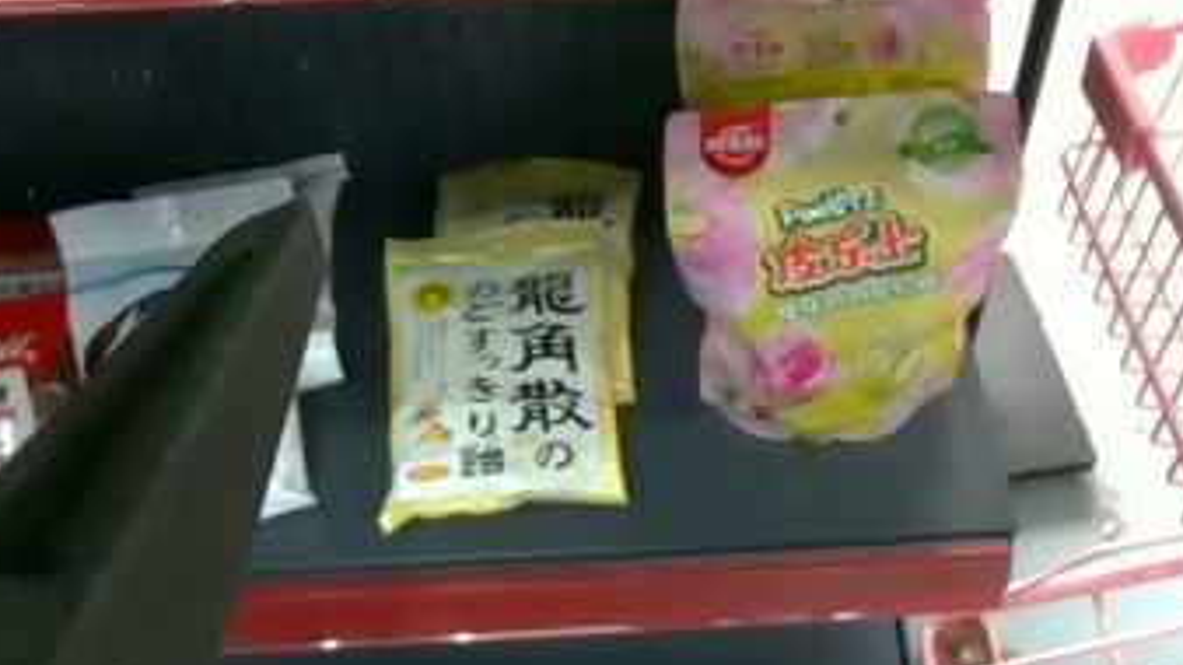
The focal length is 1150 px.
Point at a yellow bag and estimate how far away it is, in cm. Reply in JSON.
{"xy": [498, 295], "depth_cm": 67.7}
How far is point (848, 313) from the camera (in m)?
0.58
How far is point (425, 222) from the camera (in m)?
0.75
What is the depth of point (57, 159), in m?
0.75
